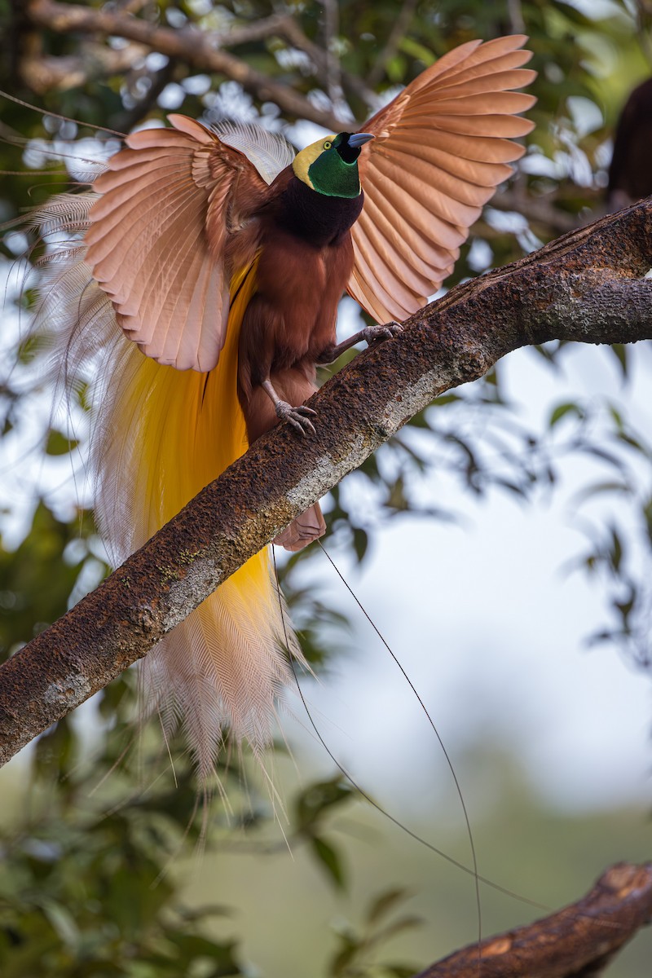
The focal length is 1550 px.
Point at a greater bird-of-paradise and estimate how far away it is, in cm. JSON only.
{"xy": [254, 323], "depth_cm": 119.3}
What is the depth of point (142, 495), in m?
1.238
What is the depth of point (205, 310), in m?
1.138
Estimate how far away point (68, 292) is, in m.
1.173
